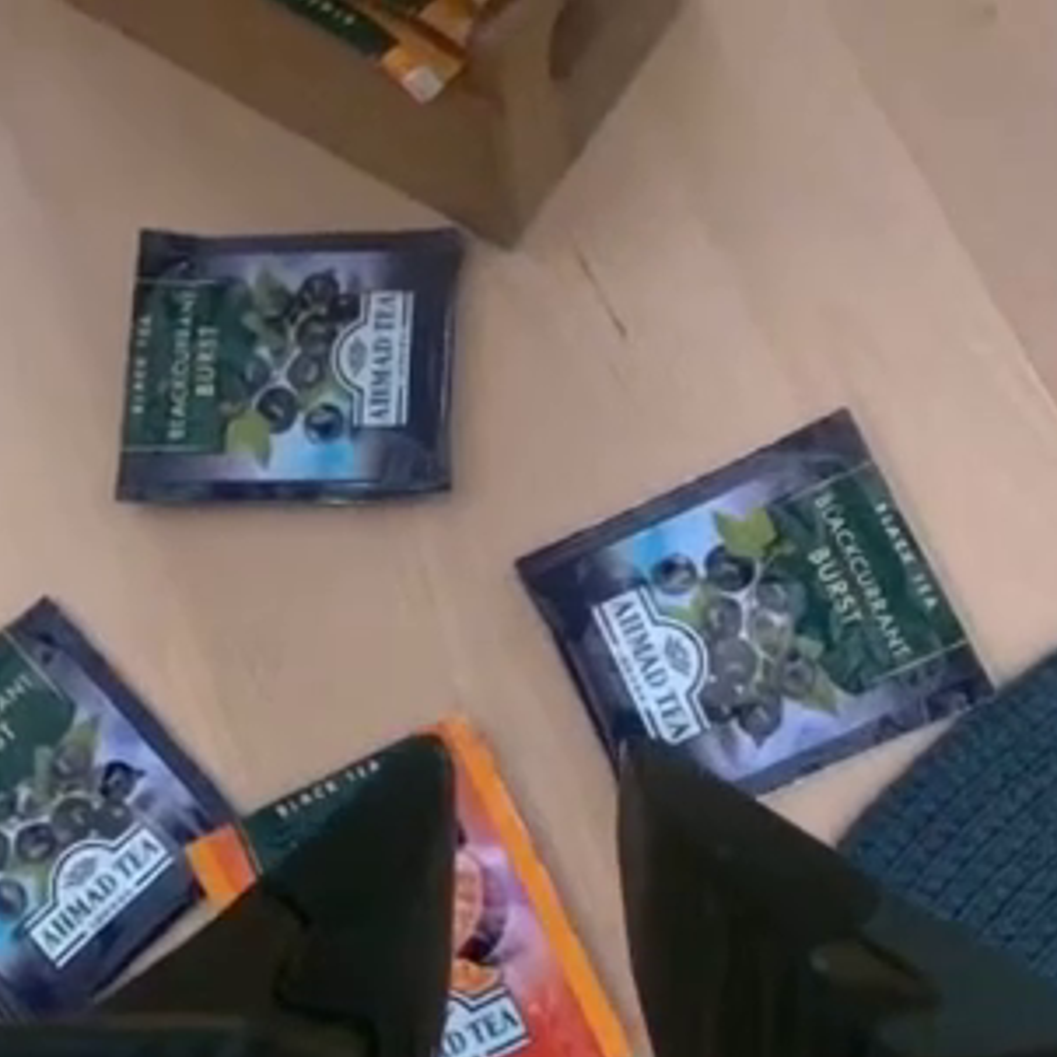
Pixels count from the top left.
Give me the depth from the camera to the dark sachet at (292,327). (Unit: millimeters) 258 millimeters
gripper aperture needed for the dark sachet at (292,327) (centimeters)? 7.4 centimeters
